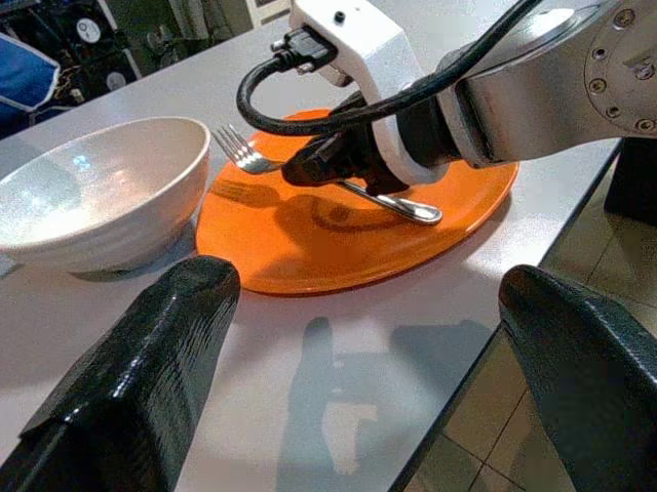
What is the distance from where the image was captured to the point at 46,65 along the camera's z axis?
0.709 metres

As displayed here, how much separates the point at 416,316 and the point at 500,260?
5.7 cm

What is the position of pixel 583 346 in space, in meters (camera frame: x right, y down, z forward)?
(0.042, 0.017, 0.070)

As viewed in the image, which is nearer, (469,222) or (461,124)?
(461,124)

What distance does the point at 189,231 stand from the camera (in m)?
0.291

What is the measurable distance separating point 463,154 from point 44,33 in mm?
1020

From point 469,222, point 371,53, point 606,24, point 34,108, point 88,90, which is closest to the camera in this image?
point 606,24

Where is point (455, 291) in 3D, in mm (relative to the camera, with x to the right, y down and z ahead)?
(62, 23, 213)

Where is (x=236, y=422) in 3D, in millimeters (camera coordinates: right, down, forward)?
(-44, 79, 184)

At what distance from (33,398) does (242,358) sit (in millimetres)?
117

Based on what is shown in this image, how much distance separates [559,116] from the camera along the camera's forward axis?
6.28 inches

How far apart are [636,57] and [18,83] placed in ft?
2.763

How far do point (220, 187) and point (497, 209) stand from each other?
199 millimetres

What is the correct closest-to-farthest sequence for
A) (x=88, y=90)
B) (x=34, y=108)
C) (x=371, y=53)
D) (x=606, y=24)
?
(x=606, y=24), (x=371, y=53), (x=34, y=108), (x=88, y=90)

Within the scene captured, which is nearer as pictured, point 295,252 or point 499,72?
point 499,72

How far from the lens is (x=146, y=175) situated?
325mm

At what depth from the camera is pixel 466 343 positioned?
0.626 ft

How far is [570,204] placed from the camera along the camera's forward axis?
0.793ft

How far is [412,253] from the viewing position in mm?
230

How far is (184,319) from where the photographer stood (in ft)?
0.228

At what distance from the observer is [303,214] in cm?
28.0

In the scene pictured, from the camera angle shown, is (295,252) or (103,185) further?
(103,185)

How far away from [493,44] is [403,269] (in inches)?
4.61
